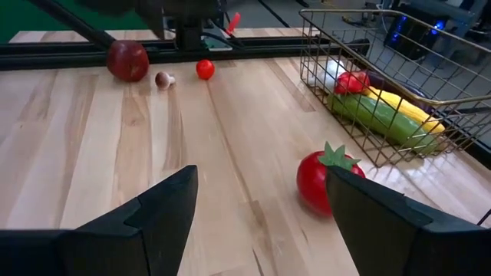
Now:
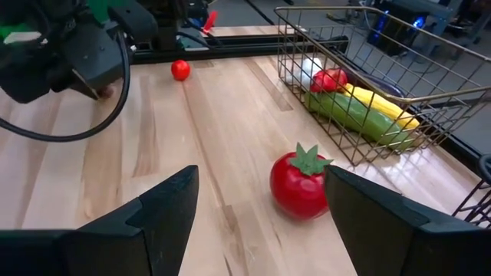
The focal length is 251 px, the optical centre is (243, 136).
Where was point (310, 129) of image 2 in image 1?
[333, 130]
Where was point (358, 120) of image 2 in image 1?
[385, 122]
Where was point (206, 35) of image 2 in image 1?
[229, 36]
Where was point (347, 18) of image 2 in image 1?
[364, 21]
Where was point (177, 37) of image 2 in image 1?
[202, 37]
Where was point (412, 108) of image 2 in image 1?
[437, 113]
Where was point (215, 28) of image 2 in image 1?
[237, 30]
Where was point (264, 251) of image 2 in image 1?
[291, 246]
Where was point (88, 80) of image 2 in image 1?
moved
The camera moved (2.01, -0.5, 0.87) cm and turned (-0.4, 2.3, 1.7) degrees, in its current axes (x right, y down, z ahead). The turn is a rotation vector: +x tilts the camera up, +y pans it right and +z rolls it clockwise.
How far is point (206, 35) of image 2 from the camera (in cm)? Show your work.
Match in image 1: (229, 36)
Lens distortion: small
Corrected for the turn = (229, 36) rotated by (0.4, -2.3, -1.7) degrees = (216, 34)
Parallax in x = 216 - 206 = 10 px
Pixels from centre = 216 - 243 = -27 px
Depth = (focal length × move right - pixels from centre × move ahead) / parallax = (251 × 2.01 - (-27) × 0.87) / 10 = (504.51 - (-23.49)) / 10 = 528 / 10 = 52.8 cm
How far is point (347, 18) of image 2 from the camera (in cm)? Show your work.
Match in image 1: (364, 21)
Lens distortion: small
Corrected for the turn = (364, 21) rotated by (0.4, -2.3, -1.7) degrees = (349, 18)
Parallax in x = 349 - 347 = 2 px, too small to triangulate
Depth by eye ≈ 329.4 cm
